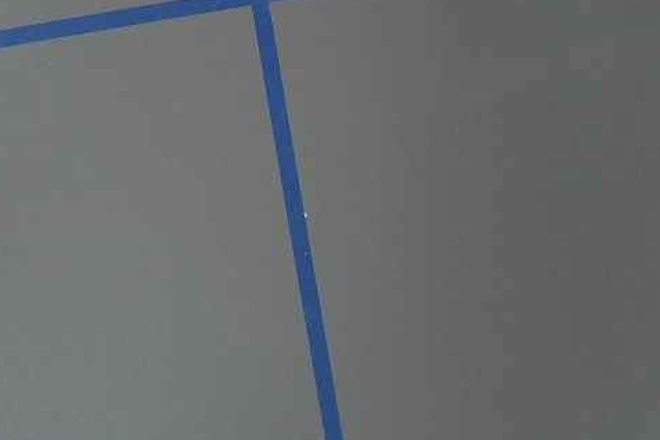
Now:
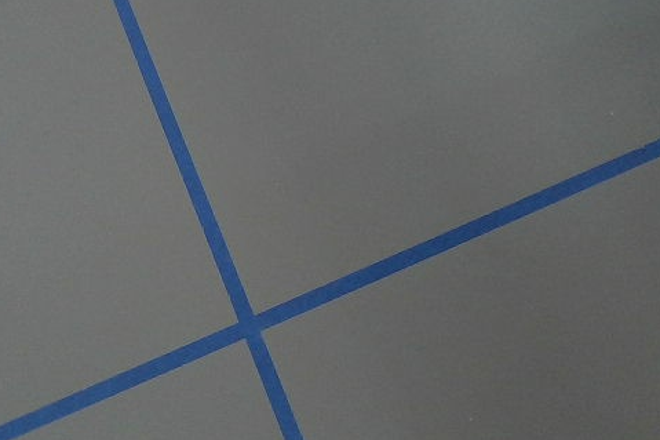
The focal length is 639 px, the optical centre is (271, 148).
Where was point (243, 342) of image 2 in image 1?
[248, 8]
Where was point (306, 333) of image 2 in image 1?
[315, 14]
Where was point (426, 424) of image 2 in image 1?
[411, 127]
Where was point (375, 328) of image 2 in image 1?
[386, 26]
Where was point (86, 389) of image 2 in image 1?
[78, 17]
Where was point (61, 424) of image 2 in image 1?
[47, 45]
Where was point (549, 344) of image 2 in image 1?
[554, 81]
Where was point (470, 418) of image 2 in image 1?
[455, 132]
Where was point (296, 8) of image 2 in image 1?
out of view
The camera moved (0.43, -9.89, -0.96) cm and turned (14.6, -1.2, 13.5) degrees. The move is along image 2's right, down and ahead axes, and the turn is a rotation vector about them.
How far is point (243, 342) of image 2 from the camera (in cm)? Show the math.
Match in image 1: (248, 8)
Lens distortion: small
Corrected for the turn = (248, 8) rotated by (-14.6, 1.2, -13.5) degrees = (249, 179)
Shift in y = 179 - 342 = -163 px
Pixels from centre = 179 - 148 = 31 px
Depth = (focal length * move down - pixels from centre * move ahead) / shift = (639 * (-9.89) - 31 * (-0.96)) / (-163) = (-6319.71 - (-29.76)) / (-163) = -6289.95 / (-163) = 38.6 cm
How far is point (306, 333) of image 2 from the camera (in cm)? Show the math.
Match in image 1: (315, 14)
Lens distortion: small
Corrected for the turn = (315, 14) rotated by (-14.6, 1.2, -13.5) degrees = (314, 169)
Shift in y = 169 - 333 = -164 px
Pixels from centre = 169 - 148 = 21 px
Depth = (focal length * move down - pixels from centre * move ahead) / shift = (639 * (-9.89) - 21 * (-0.96)) / (-164) = (-6319.71 - (-20.16)) / (-164) = -6299.55 / (-164) = 38.4 cm
